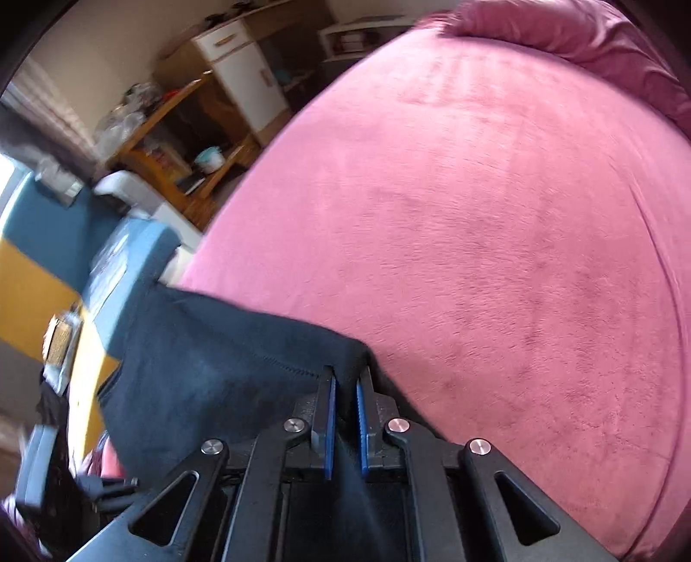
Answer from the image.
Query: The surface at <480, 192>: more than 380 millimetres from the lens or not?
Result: no
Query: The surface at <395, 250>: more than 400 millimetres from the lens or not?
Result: no
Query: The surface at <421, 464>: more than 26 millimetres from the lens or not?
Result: yes
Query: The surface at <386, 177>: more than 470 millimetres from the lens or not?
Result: no
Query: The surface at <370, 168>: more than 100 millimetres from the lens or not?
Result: yes
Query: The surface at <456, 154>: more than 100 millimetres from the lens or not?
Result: yes
